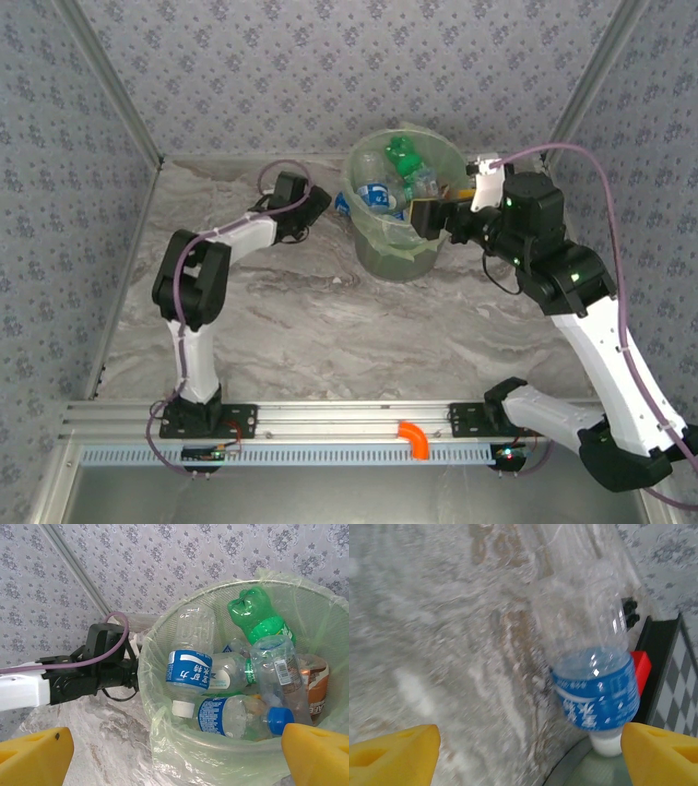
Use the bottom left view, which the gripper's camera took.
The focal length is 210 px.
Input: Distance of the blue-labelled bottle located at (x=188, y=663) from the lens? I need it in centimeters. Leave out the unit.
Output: 29
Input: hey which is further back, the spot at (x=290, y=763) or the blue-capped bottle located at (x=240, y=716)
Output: blue-capped bottle located at (x=240, y=716)
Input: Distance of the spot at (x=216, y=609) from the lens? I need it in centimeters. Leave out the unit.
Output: 36
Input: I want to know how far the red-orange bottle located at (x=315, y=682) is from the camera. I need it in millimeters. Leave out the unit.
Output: 291
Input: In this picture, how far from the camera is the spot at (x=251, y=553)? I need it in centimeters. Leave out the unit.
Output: 53
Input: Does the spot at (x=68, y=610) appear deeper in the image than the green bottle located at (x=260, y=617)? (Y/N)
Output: Y
